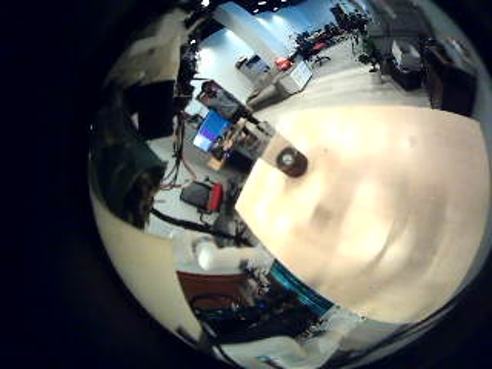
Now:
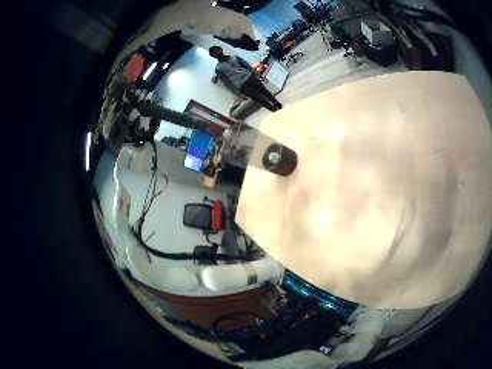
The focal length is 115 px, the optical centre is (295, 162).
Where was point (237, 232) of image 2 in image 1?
[230, 218]
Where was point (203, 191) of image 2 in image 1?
[206, 171]
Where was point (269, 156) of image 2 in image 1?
[283, 157]
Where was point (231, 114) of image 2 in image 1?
[248, 102]
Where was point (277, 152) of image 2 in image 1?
[291, 156]
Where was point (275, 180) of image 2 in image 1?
[284, 180]
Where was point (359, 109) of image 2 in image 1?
[373, 133]
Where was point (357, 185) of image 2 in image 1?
[356, 201]
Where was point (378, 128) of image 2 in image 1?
[387, 155]
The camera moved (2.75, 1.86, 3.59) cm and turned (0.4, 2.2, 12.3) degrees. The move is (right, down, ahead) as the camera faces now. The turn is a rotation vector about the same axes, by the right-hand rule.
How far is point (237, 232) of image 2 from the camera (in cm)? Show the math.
In image 1: (230, 218)
Lens distortion: too large to triangulate
Depth: about 181.1 cm
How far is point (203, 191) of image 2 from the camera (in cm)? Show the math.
In image 1: (206, 171)
Lens distortion: too large to triangulate
Depth: about 204.7 cm
